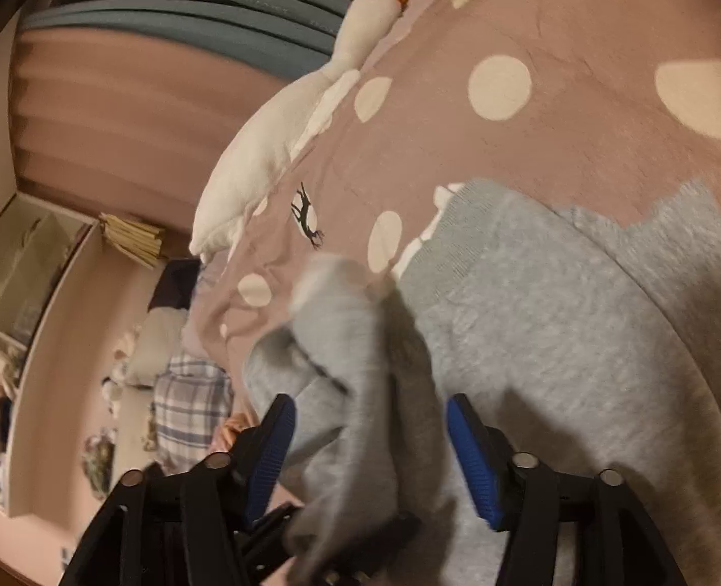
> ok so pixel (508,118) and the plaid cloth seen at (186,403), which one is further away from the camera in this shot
The plaid cloth seen at (186,403), by depth.
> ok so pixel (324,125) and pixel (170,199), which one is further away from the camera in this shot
Pixel (170,199), by depth.
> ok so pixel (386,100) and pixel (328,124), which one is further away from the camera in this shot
Pixel (328,124), by depth.
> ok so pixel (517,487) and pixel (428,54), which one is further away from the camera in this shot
Pixel (428,54), by depth.
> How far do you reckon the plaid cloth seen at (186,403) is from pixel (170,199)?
I get 103.2 cm.
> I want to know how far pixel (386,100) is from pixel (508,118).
I'd say 16.9 cm.
